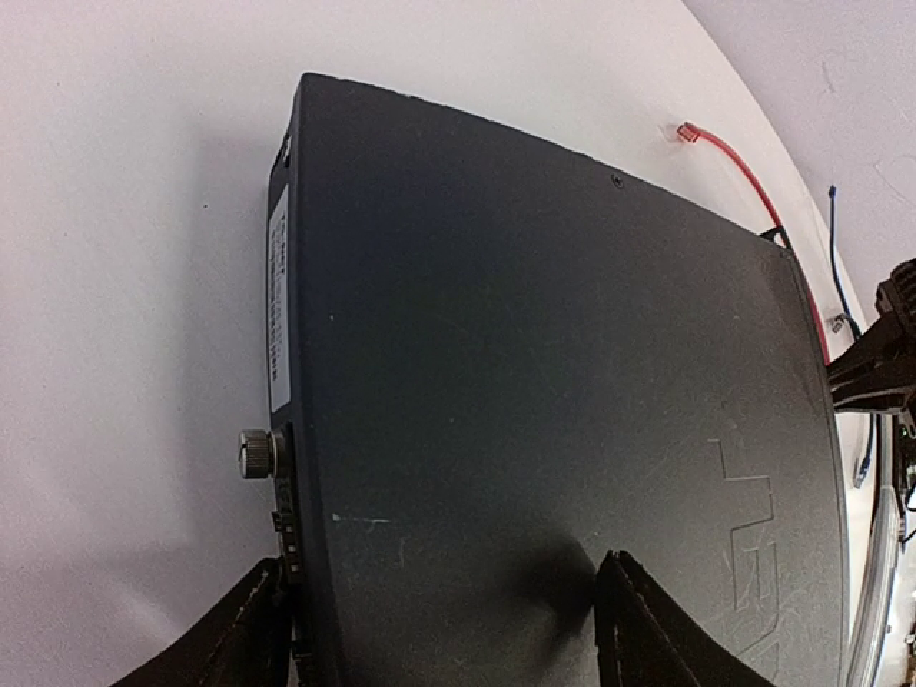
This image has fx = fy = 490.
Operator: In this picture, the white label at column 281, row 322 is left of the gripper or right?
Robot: left
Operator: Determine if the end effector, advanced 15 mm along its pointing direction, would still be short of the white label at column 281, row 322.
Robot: yes
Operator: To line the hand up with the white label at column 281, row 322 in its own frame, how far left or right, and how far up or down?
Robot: left: 33 mm, then up: 49 mm
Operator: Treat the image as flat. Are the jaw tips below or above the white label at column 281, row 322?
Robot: below
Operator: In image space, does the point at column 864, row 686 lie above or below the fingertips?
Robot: below
